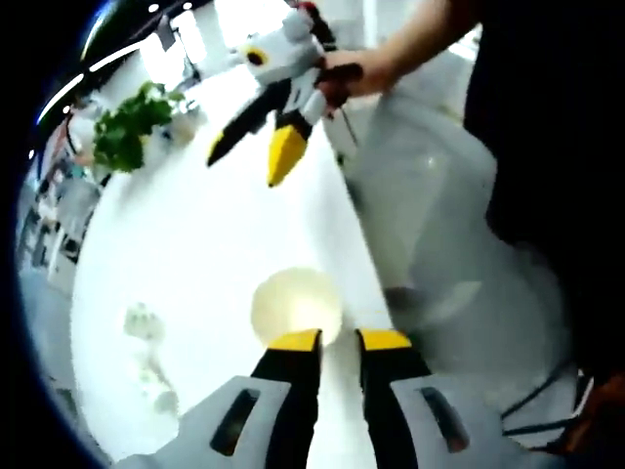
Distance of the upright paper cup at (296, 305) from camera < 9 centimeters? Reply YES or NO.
NO
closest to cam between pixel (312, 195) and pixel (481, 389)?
It's pixel (481, 389).
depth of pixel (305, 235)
29.2 centimeters, roughly.
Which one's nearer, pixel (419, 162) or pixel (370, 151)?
The nearer one is pixel (419, 162).
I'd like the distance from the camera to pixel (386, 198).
Roughly 28.5 centimeters.
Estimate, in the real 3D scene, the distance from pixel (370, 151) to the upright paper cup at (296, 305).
About 24.8 centimeters.
